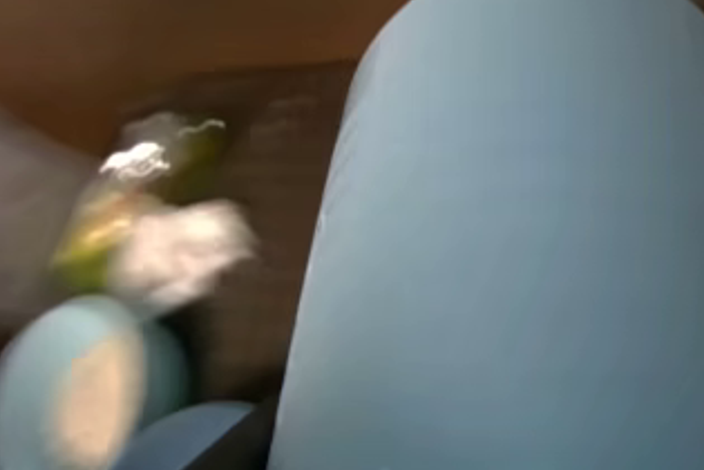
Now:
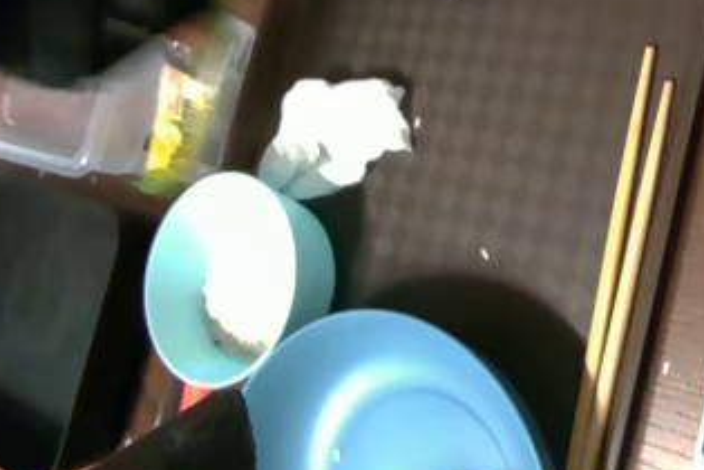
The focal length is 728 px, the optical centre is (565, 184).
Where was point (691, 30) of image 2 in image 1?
hidden
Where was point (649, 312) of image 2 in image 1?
hidden
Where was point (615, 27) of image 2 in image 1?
hidden
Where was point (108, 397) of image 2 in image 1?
out of view
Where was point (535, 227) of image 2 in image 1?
hidden
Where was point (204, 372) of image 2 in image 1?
out of view
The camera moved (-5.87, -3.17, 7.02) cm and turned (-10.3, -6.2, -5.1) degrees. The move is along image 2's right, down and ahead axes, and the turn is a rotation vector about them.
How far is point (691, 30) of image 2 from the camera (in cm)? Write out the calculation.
In image 1: hidden, so can't triangulate
Estimated depth ≈ 35.9 cm
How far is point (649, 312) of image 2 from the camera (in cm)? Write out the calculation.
In image 1: hidden, so can't triangulate
Estimated depth ≈ 34.2 cm
